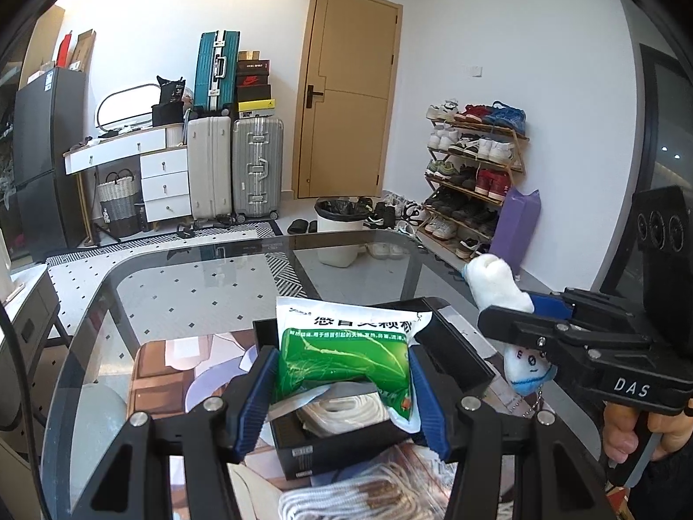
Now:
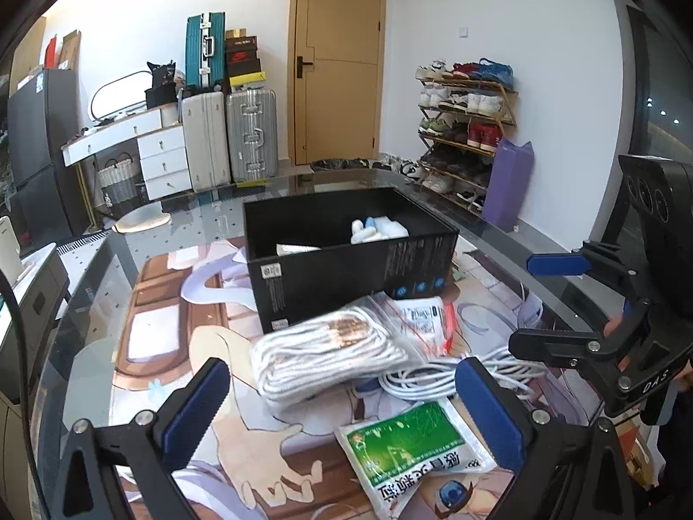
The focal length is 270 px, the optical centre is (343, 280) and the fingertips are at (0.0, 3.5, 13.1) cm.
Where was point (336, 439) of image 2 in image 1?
out of view
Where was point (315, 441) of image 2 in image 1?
out of view
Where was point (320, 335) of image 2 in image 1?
[350, 498]
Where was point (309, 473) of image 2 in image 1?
out of view
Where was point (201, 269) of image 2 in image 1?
[204, 376]
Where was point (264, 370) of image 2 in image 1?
out of view
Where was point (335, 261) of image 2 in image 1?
[362, 438]
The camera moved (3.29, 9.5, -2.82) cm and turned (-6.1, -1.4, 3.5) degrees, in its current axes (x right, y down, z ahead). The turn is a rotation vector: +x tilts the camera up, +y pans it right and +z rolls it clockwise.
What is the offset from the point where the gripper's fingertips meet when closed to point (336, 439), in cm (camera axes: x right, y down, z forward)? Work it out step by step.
Same point in image 1: out of view, so can't triangulate
Estimated depth: about 14.7 cm
Right of the camera: about -0.4 cm
Down from the camera: about 9.9 cm
Offset = (right, down, depth) - fingertips = (-0.4, 9.9, 14.7) - (0.0, 3.5, 13.1) = (-0.4, 6.4, 1.6) cm
If I closed now, would that point be between the fingertips? no
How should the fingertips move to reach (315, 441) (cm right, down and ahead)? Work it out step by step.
Same point in image 1: out of view, so can't triangulate
Estimated depth: about 14.6 cm
Right of the camera: about -1.8 cm
Down from the camera: about 10.0 cm
Offset = (right, down, depth) - fingertips = (-1.8, 10.0, 14.6) - (0.0, 3.5, 13.1) = (-1.8, 6.5, 1.5) cm
If I closed now, would that point be between the fingertips? no
